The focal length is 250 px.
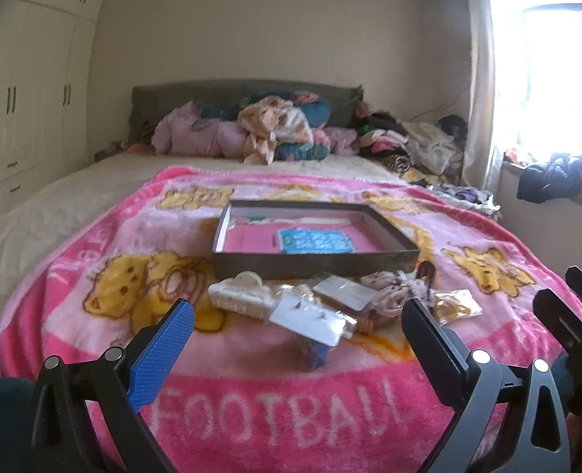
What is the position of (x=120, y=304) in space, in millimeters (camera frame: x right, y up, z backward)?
(-212, -85, -254)

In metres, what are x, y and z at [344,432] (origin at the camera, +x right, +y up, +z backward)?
(0.043, -0.160, -0.157)

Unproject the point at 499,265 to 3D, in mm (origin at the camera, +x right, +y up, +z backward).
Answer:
(421, -61, -380)

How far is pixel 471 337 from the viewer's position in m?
0.23

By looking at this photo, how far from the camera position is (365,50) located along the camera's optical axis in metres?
1.92

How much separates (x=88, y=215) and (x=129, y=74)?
2.34m

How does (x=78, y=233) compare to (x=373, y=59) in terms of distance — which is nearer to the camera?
(x=78, y=233)

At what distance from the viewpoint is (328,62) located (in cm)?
197.6

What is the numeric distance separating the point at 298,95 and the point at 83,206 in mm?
1418

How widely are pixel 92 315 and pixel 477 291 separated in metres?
0.54

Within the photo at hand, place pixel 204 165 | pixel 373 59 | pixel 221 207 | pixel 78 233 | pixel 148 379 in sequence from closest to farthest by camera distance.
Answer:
1. pixel 148 379
2. pixel 78 233
3. pixel 221 207
4. pixel 204 165
5. pixel 373 59

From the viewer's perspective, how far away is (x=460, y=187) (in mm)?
1490

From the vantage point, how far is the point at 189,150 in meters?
1.39

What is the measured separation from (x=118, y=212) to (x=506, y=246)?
0.91 metres

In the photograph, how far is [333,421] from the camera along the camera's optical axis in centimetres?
16.5

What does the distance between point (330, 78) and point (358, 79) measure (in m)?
0.28

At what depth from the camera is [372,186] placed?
87.6 centimetres

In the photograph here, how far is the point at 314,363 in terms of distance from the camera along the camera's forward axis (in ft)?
0.69

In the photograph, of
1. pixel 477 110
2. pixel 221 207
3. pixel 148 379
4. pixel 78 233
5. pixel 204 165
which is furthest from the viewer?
pixel 477 110

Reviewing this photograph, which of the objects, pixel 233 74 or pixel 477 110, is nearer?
pixel 477 110

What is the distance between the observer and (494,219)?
1238 millimetres

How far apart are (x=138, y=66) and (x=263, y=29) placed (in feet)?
4.30

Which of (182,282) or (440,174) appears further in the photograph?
(440,174)
